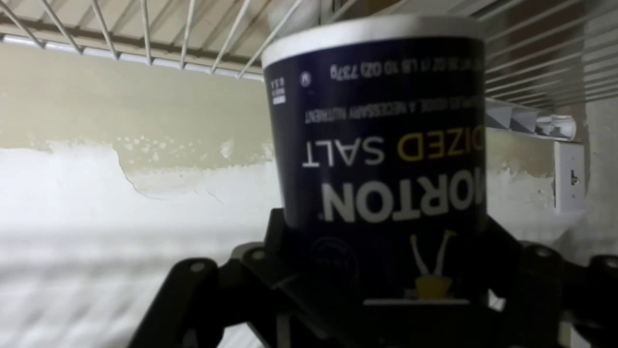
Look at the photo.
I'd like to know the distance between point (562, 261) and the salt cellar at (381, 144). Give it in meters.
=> ~0.071 m
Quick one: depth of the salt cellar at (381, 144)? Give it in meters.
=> ~0.105 m
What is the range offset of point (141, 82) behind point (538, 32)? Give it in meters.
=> ~0.106 m
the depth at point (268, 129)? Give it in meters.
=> ~0.375 m
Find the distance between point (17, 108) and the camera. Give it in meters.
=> ~0.293 m
